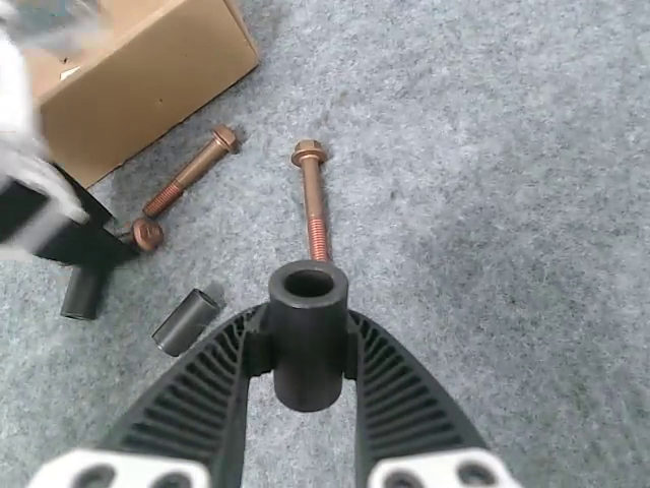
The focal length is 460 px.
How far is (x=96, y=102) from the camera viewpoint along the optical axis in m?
0.267

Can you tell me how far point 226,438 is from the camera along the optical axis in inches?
3.33

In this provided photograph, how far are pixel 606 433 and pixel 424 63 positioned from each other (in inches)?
8.11

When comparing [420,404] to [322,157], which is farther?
[322,157]

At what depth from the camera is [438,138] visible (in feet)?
0.820

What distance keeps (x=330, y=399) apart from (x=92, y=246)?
0.162 m

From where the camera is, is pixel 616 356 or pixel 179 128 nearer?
pixel 616 356

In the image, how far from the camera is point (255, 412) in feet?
0.744

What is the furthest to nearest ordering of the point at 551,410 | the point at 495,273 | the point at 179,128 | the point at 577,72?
the point at 179,128, the point at 577,72, the point at 495,273, the point at 551,410

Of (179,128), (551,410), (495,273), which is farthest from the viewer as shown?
(179,128)

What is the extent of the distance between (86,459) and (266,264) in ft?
0.590

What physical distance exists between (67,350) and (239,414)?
0.712 ft

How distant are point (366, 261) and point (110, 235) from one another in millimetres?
134

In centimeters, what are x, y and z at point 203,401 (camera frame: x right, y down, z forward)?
(-2.3, 3.2, 9.2)

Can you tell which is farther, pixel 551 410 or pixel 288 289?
pixel 551 410

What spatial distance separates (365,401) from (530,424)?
130 mm

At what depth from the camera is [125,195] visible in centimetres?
29.9

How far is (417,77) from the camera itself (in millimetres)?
268

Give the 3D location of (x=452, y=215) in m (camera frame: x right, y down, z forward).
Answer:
(0.066, -0.012, 0.232)

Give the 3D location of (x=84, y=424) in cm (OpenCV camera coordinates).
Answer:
(-12.6, 10.0, 24.8)

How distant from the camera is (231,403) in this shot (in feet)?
0.304

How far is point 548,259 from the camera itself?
0.695 feet

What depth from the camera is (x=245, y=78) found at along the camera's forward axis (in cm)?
30.8
